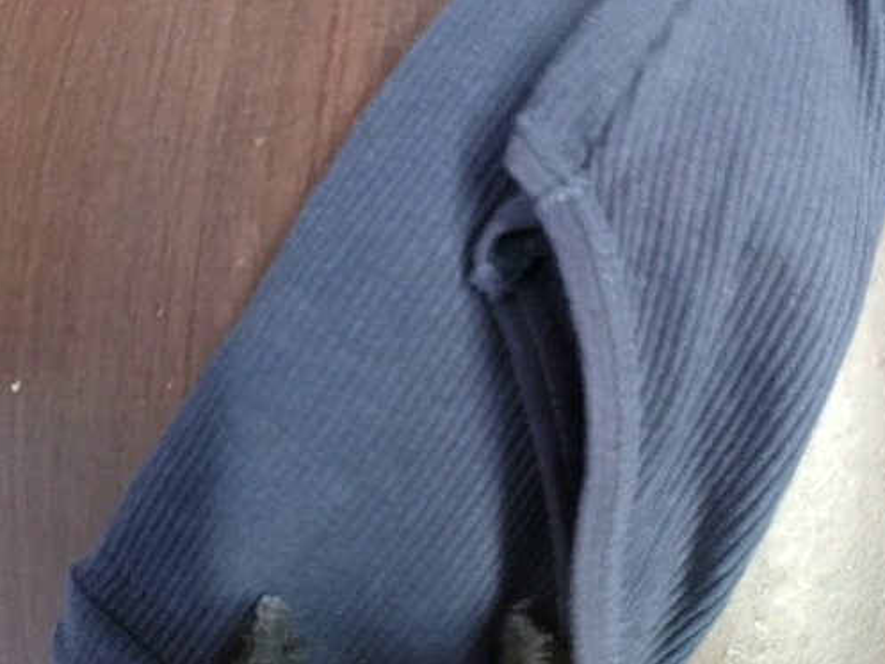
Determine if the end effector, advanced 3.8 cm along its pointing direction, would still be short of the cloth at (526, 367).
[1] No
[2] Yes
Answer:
[1]
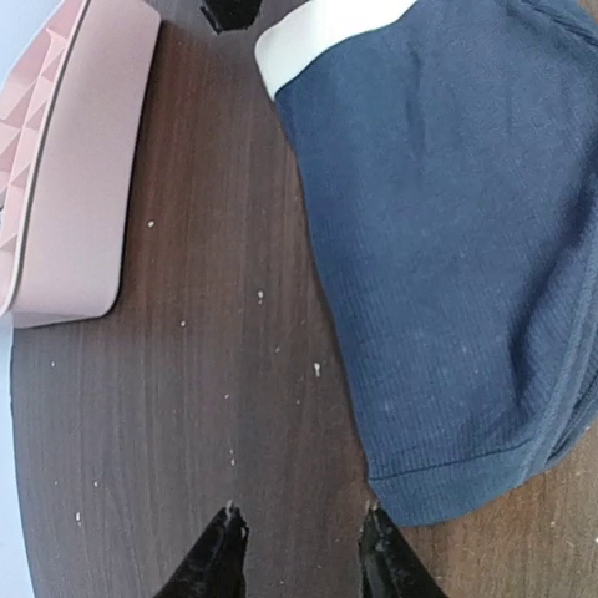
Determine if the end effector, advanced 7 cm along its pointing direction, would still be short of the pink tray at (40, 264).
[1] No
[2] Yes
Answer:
[2]
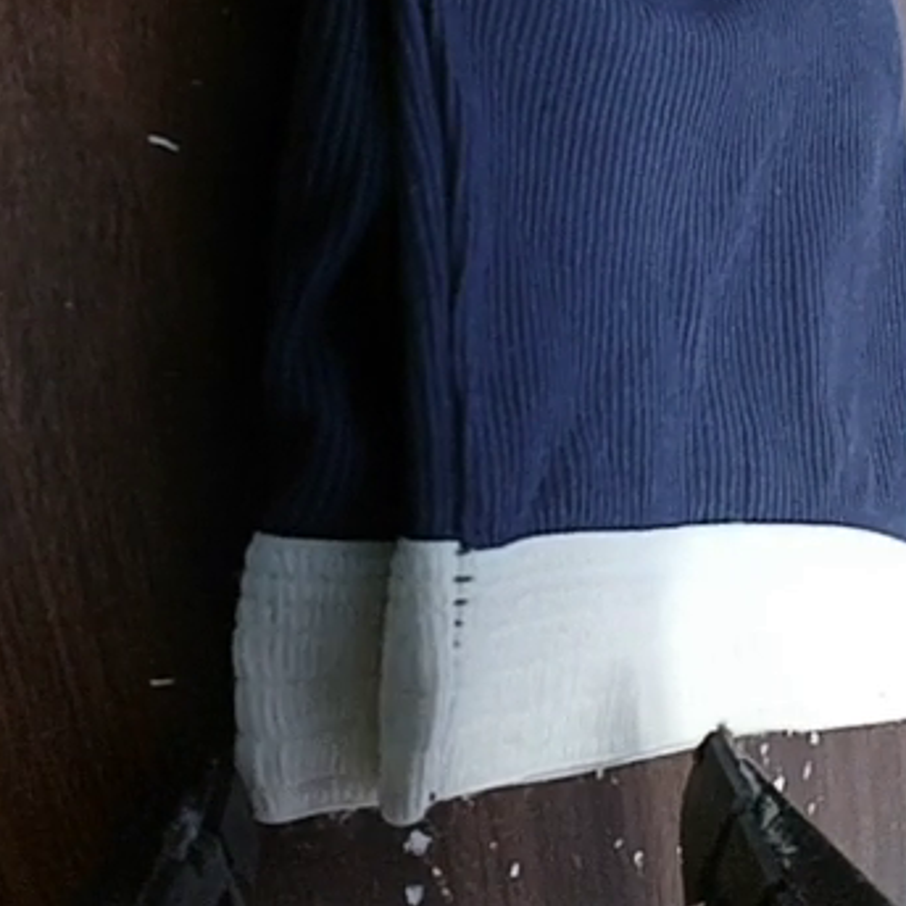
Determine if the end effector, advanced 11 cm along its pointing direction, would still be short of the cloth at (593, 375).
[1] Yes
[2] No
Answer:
[2]
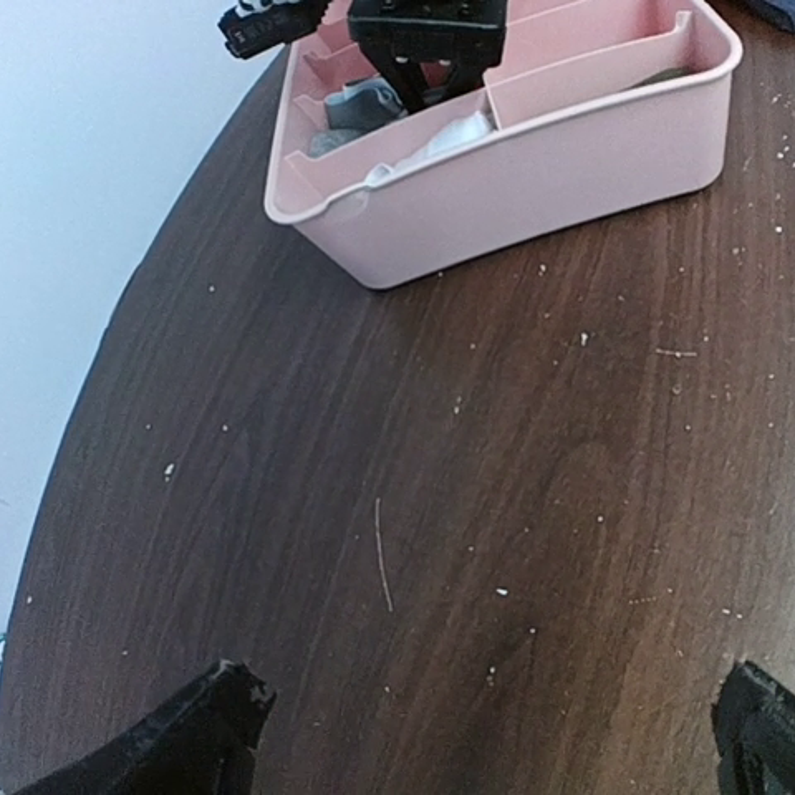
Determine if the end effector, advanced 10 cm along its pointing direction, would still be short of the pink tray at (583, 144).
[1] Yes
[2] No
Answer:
[1]
